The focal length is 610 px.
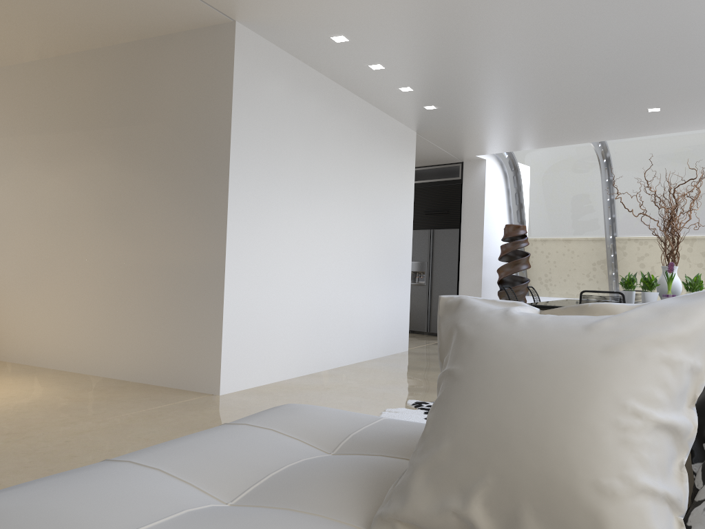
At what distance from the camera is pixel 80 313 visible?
544 centimetres

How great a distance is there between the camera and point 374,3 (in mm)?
4343

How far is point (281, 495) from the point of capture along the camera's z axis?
134 centimetres

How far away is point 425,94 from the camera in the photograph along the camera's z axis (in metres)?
6.45

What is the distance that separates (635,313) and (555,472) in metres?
0.32

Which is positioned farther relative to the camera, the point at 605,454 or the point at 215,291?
the point at 215,291

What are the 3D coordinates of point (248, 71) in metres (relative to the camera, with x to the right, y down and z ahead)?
(-0.84, -1.55, 4.90)

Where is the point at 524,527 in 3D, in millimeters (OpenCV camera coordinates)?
(265, 405, 939)

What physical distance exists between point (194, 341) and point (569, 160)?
23.4 ft

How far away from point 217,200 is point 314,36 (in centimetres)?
157

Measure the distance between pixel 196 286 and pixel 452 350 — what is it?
3873 millimetres

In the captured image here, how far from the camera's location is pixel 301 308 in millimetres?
5695

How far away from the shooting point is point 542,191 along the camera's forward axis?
10185 millimetres

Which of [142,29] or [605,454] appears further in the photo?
[142,29]

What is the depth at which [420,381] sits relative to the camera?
570cm

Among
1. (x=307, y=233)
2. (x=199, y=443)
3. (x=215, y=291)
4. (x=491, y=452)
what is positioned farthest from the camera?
(x=307, y=233)

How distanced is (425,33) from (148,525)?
448 cm

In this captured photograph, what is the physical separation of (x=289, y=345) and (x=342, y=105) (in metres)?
2.54

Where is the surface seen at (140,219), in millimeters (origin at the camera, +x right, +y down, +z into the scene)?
(-1789, -380, 5142)

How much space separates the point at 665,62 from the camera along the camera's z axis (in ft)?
17.3

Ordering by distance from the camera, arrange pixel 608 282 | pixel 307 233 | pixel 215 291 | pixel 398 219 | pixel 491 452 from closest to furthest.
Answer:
1. pixel 491 452
2. pixel 215 291
3. pixel 307 233
4. pixel 398 219
5. pixel 608 282

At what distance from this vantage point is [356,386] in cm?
529

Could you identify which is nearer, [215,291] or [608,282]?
[215,291]
